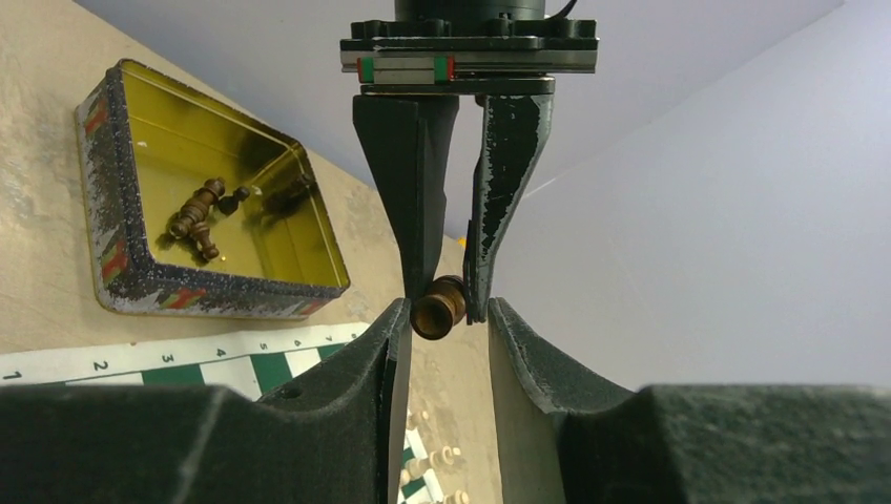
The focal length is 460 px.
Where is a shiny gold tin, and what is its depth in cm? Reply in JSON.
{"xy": [165, 139], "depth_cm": 36.5}
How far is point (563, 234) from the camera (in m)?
0.80
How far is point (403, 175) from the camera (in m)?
0.15
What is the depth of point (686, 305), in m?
0.66
